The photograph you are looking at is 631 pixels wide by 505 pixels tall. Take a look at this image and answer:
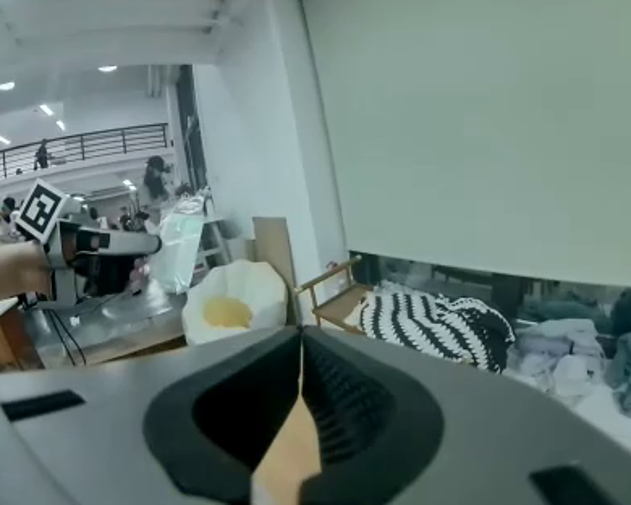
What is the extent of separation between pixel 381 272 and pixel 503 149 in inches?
49.63

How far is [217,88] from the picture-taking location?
2140 millimetres

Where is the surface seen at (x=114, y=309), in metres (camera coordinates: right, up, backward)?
(-2.221, -0.721, -2.273)

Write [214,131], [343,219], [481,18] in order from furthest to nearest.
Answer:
1. [214,131]
2. [343,219]
3. [481,18]

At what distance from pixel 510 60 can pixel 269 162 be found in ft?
4.973

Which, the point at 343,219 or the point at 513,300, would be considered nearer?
the point at 513,300

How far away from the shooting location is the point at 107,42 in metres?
1.223

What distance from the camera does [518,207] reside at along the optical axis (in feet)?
2.424

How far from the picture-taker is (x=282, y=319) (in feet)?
5.937

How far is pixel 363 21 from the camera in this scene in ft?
2.919

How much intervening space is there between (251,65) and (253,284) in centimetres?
173.3

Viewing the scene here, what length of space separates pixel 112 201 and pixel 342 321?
23.675 feet

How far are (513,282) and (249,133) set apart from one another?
1.986m

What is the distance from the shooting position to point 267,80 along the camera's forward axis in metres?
1.369

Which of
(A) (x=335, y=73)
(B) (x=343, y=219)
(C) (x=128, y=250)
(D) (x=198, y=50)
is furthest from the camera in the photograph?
(D) (x=198, y=50)

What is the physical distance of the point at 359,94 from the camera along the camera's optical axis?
1.100 meters

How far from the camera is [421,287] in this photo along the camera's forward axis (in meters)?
1.728

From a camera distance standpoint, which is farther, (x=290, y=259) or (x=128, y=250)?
(x=290, y=259)

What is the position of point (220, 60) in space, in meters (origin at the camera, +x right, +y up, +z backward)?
(-0.952, 1.893, -1.885)

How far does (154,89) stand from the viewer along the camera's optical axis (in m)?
5.194

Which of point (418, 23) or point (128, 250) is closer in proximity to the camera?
point (128, 250)

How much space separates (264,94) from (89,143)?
22.725 feet

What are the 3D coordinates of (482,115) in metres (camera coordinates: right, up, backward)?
(0.627, 0.478, -0.713)
